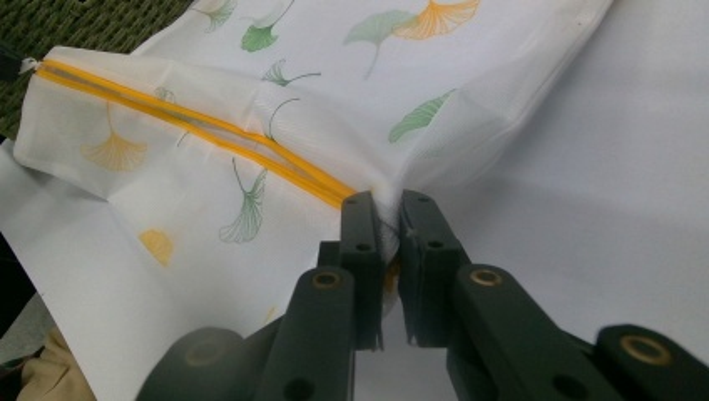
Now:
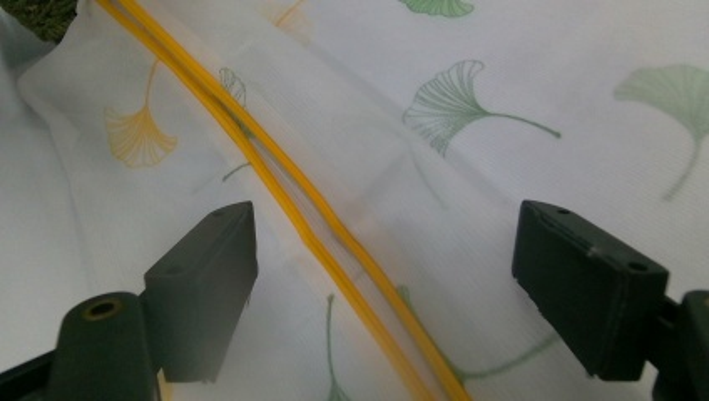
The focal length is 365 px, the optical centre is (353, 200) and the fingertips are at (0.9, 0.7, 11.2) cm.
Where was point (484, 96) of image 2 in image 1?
[286, 74]
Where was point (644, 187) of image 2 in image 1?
[357, 77]
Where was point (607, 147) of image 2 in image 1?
[341, 68]
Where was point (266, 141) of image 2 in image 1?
[194, 115]
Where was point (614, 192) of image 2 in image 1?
[344, 86]
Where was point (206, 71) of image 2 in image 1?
[146, 94]
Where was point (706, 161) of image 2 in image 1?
[381, 53]
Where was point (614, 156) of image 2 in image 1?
[344, 70]
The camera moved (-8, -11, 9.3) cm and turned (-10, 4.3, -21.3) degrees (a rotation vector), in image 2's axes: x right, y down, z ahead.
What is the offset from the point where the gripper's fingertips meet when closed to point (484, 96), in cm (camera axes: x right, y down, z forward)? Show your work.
Match in image 1: (286, 74)
Lens distortion: small
Without the rotation = (286, 74) rotated by (10, -4.3, 21.3) degrees = (319, -27)
Parallax in x = 319 - 484 = -165 px
Pixels from centre = 319 - 353 = -34 px
Depth = (focal length × move right - pixels from centre × move ahead) / parallax = (365 × (-8) - (-34) × 9.3) / (-165) = (-2920 - (-316.2)) / (-165) = -2603.8 / (-165) = 15.8 cm
Right of the camera = (x - centre x) × depth / focal length = (484 - 353) × 15.8 / 365 = 5.7 cm
Down from the camera = (y - centre y) × depth / focal length = (96 - 200) × 15.8 / 365 = -4.5 cm
From the fingertips = (right, down, depth) - fingertips = (5.7, -4.5, 15.8) - (0.9, 0.7, 11.2) = (4.8, -5.2, 4.6) cm
Would closing now pinch that exact spot? no
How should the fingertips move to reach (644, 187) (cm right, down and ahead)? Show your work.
Match in image 1: (357, 77)
Lens distortion: small
Without the rotation = (357, 77) rotated by (10, -4.3, 21.3) degrees = (390, 9)
Parallax in x = 390 - 644 = -254 px
Pixels from centre = 390 - 353 = 37 px
Depth = (focal length × move right - pixels from centre × move ahead) / parallax = (365 × (-8) - 37 × 9.3) / (-254) = (-2920 - 344.1) / (-254) = -3264.1 / (-254) = 12.9 cm
Right of the camera = (x - centre x) × depth / focal length = (644 - 353) × 12.9 / 365 = 10.3 cm
Down from the camera = (y - centre y) × depth / focal length = (187 - 200) × 12.9 / 365 = -0.5 cm
From the fingertips = (right, down, depth) - fingertips = (10.3, -0.5, 12.9) - (0.9, 0.7, 11.2) = (9.4, -1.2, 1.7) cm
Would closing now pinch that exact spot? no
